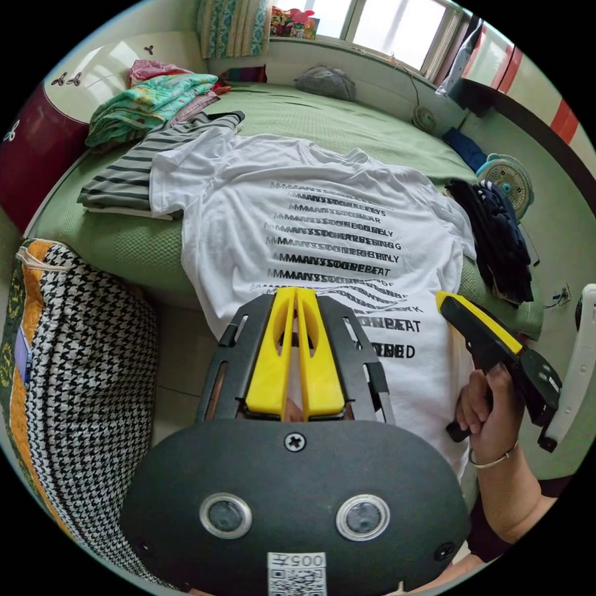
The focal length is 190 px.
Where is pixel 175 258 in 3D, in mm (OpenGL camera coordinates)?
(-187, 61, -244)

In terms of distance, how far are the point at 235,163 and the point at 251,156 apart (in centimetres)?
3.9

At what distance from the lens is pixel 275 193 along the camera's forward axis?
0.285 m

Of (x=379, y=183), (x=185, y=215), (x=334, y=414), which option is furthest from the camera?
(x=379, y=183)

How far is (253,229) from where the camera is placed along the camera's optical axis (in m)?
0.259

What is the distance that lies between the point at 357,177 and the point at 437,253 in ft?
0.715

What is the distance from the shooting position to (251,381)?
69 millimetres

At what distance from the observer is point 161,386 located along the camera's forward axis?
1.649 ft

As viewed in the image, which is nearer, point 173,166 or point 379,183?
point 173,166

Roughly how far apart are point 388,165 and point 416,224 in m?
0.198

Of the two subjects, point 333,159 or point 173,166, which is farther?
point 333,159

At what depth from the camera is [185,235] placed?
9.32 inches

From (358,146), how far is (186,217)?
486 millimetres

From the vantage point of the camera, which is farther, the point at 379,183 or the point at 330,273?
the point at 379,183

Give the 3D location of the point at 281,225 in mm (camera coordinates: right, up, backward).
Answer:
(-25, 110, -267)

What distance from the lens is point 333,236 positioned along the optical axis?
27.0 cm

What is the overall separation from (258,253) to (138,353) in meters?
0.475

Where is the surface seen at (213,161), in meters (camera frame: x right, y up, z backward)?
(-0.155, 0.250, -0.269)

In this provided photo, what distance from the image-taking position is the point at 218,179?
27.1 centimetres

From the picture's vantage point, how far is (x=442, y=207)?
0.355 metres

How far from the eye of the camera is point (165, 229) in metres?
0.242

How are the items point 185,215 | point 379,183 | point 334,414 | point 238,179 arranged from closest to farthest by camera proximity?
point 334,414 < point 185,215 < point 238,179 < point 379,183

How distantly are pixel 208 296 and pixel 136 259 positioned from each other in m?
0.155
